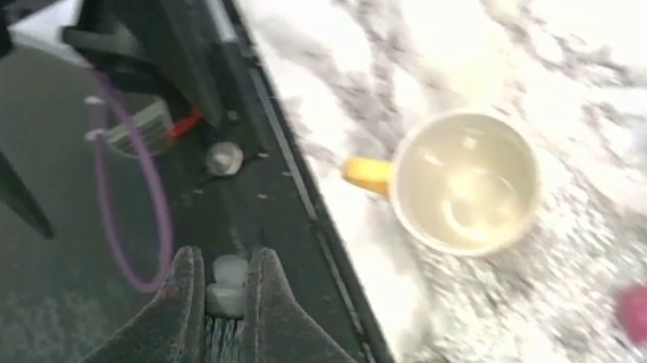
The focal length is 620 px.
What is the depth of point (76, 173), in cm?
58.3
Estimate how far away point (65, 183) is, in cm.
58.7
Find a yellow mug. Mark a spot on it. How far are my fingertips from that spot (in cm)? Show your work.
Where the fingertips would meet: at (237, 262), depth ≈ 14.9 cm
Yellow mug: at (459, 183), depth ≈ 44.0 cm
Ahead = object depth - fingertip depth = 44.0 - 14.9 = 29.1 cm
Right of the fingertips ≈ 14.6 cm
Down from the fingertips ≈ -1.8 cm
Distance = √(ahead² + right² + down²) = √(29.1² + 14.6² + (-1.8)²) = 32.6 cm
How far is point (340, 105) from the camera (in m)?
0.491
